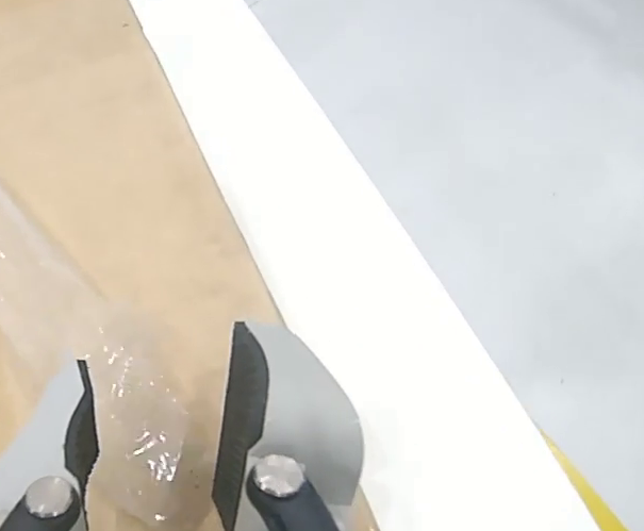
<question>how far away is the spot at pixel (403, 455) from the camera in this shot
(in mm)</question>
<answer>Looks like 292 mm.</answer>
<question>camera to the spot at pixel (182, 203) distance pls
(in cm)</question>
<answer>18.0 cm or so.</answer>
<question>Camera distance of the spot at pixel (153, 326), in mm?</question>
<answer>I'd say 158 mm.</answer>
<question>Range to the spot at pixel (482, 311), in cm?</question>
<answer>Looks like 101.0 cm.</answer>
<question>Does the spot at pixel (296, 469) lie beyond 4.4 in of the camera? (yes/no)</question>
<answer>No.</answer>
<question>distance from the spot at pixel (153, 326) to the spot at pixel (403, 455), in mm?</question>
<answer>Just about 187 mm.</answer>
